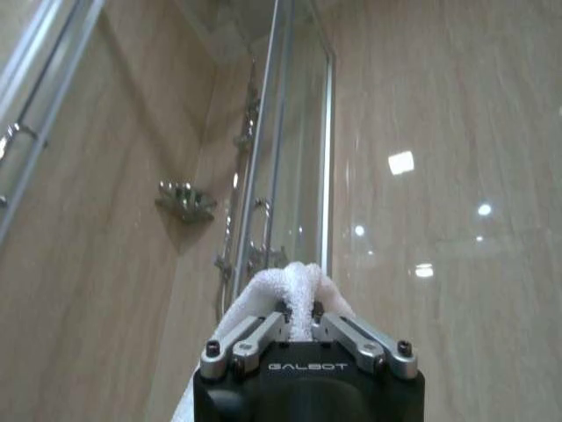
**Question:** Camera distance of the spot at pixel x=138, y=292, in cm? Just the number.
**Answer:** 133.9

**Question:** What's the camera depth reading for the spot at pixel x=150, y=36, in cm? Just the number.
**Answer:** 156.5

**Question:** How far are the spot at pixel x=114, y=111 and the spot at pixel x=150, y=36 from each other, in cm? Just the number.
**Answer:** 44.4

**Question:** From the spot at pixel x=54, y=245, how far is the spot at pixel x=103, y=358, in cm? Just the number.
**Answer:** 39.3

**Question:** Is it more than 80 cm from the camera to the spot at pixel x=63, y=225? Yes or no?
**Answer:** Yes

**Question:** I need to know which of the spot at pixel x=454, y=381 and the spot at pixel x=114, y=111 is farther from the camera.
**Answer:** spot at pixel x=114, y=111

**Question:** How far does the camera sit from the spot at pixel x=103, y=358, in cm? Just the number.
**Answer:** 117.3

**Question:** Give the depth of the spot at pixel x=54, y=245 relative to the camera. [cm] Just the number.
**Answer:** 106.2

